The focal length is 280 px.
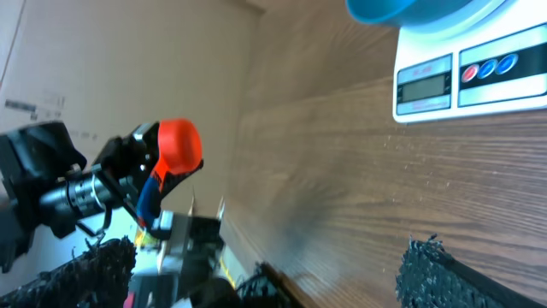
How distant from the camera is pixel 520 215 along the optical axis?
21.8 cm

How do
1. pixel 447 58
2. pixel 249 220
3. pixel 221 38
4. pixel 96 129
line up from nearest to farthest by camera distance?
pixel 447 58
pixel 249 220
pixel 96 129
pixel 221 38

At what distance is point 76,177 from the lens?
1.070 ft

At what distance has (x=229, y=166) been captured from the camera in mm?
1001

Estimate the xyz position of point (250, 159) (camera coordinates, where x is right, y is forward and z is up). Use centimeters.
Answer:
(-5.9, 81.7, -2.0)

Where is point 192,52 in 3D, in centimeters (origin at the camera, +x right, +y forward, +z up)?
(-25.7, 90.6, 32.8)

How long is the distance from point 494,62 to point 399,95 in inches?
3.96

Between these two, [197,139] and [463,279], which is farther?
[197,139]

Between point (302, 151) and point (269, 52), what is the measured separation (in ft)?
1.410

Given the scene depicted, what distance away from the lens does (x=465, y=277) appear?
68mm

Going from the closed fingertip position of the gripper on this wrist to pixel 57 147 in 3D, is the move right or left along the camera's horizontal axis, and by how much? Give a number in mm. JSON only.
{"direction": "left", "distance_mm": 251}

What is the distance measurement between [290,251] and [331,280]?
0.418 ft

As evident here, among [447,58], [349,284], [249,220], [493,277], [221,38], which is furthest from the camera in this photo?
[221,38]

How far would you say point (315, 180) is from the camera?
49.1 centimetres

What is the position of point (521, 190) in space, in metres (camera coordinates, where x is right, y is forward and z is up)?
(0.202, 0.221, -0.030)

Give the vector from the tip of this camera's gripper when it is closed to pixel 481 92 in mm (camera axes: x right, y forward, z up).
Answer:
(189, 152, 89)

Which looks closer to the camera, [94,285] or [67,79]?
[94,285]

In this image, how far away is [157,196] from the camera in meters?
0.317

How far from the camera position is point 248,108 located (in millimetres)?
929

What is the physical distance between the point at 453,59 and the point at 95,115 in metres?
0.886

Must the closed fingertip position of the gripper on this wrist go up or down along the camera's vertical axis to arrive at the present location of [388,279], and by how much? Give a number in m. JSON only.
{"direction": "down", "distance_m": 0.110}

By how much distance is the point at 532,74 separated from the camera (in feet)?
0.704

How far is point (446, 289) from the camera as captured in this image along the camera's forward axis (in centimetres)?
7.4

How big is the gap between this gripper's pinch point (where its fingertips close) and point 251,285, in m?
0.482

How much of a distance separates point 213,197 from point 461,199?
0.832m

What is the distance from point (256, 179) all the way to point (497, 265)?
1.853 ft

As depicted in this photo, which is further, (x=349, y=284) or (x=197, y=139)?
(x=349, y=284)
